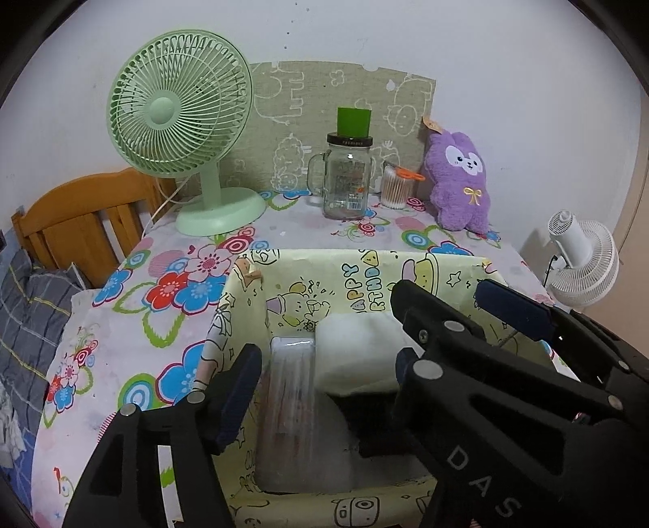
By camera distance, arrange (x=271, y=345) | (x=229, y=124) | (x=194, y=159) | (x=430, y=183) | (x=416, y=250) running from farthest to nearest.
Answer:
(x=430, y=183), (x=416, y=250), (x=194, y=159), (x=229, y=124), (x=271, y=345)

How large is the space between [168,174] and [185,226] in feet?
0.357

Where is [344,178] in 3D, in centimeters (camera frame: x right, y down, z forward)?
(2.6, -16.3, 36.1)

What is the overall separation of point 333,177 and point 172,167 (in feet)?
0.791

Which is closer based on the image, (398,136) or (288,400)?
(288,400)

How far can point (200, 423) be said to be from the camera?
0.064 metres

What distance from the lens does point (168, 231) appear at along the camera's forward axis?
1.219 feet

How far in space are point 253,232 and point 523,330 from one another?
362mm

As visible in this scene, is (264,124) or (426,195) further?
(426,195)

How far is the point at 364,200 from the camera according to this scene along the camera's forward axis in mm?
389

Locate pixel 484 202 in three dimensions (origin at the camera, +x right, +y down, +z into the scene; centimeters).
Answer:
(29.9, -15.5, 38.9)

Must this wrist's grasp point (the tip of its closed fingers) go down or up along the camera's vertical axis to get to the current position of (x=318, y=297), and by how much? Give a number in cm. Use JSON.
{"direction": "up", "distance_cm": 2.5}

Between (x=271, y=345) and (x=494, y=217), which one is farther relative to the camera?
(x=494, y=217)

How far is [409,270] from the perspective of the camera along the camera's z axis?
172 mm

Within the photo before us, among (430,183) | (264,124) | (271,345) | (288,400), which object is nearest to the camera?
(288,400)

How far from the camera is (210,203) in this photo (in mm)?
385

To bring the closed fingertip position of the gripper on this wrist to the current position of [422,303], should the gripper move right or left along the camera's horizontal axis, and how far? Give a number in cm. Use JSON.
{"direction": "right", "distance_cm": 3.9}

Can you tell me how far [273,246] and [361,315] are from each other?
0.656 feet

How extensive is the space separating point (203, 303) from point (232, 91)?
253 millimetres

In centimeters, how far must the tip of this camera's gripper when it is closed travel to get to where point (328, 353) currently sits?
2.9

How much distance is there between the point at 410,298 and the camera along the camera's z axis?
0.103m

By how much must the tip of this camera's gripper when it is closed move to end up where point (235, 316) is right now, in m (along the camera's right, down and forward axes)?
(-0.052, -0.016, 0.004)

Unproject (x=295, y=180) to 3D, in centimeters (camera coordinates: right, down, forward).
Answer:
(-6.7, -21.9, 49.7)

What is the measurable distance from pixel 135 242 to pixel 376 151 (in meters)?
0.637

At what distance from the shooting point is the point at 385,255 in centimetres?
16.7

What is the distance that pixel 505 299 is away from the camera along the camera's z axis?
115 mm

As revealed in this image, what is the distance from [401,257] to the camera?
16.8 cm
